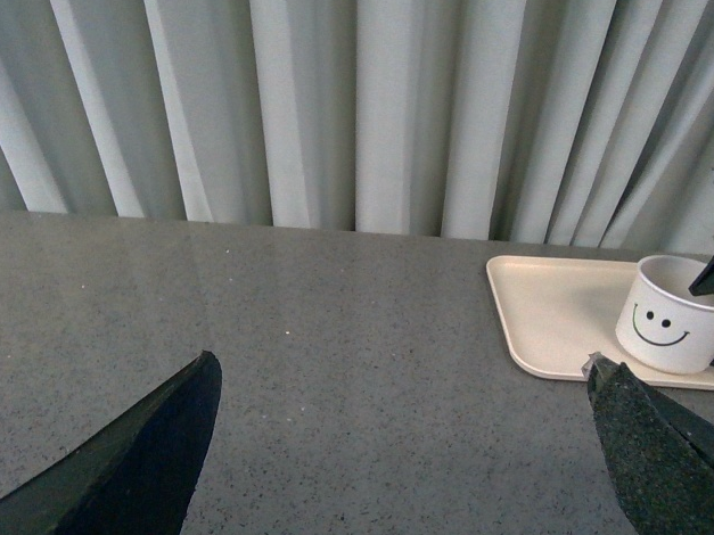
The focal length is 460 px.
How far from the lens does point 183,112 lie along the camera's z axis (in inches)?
23.41

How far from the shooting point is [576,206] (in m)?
0.624

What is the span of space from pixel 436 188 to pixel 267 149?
0.829ft

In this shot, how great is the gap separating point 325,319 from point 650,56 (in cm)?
47.0

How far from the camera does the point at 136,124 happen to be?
647 mm

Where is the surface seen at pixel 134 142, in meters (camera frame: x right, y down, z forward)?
(-0.321, -0.180, 0.657)

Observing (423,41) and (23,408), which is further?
(423,41)

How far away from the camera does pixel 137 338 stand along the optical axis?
46.8 cm

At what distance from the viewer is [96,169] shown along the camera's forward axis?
0.710 m

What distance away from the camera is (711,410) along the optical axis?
0.395 metres

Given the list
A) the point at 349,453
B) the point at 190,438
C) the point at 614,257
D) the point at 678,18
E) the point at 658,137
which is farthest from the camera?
the point at 614,257

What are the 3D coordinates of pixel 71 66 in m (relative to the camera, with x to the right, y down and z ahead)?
(-0.367, -0.258, 0.583)

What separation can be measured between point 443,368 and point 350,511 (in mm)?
169

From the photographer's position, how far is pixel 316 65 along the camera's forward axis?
0.584 meters

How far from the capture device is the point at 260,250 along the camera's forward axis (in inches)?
25.02

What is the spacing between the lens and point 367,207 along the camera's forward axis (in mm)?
678

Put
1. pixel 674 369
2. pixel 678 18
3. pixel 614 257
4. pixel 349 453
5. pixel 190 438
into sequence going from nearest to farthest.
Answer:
pixel 190 438
pixel 349 453
pixel 674 369
pixel 678 18
pixel 614 257

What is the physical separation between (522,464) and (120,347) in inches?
15.31

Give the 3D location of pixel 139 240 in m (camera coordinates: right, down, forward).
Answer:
(-0.316, -0.039, 0.659)

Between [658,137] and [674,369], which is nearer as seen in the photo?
[674,369]

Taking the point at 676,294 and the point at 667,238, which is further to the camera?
the point at 667,238

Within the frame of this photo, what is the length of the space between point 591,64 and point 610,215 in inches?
8.37

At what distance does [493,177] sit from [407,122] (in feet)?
0.471
